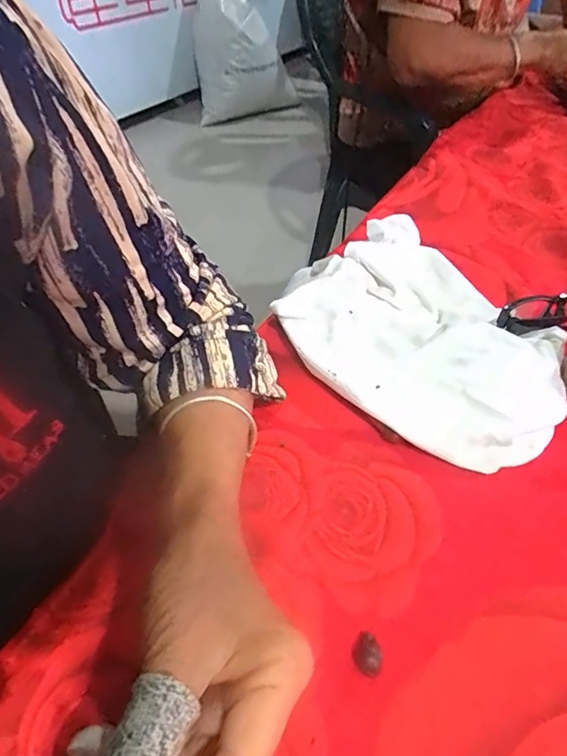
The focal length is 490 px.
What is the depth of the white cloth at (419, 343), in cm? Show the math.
Edge pixels: (300, 270), (544, 451)
Real span: about 24.0 cm
Apparent span = sqrt((544 - 300)^2 + (451 - 270)^2) = 304 px
Distance = focal length * real span / apparent span = 490 * 24.0 / 304 = 38.7 cm
